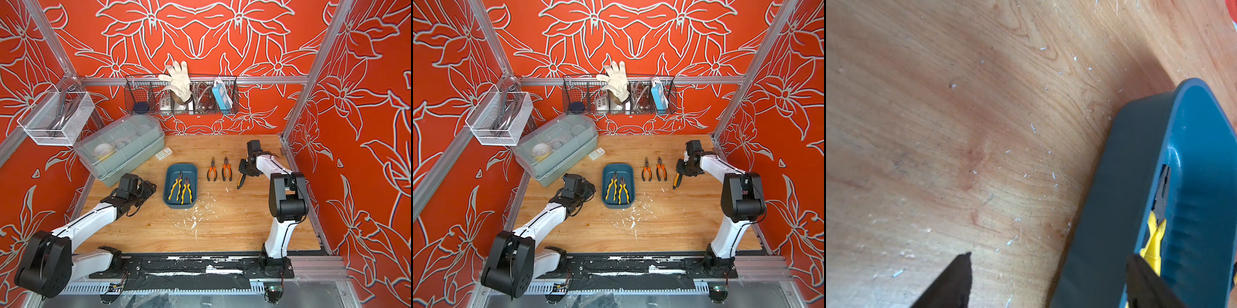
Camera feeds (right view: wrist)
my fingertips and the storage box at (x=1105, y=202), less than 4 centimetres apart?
no
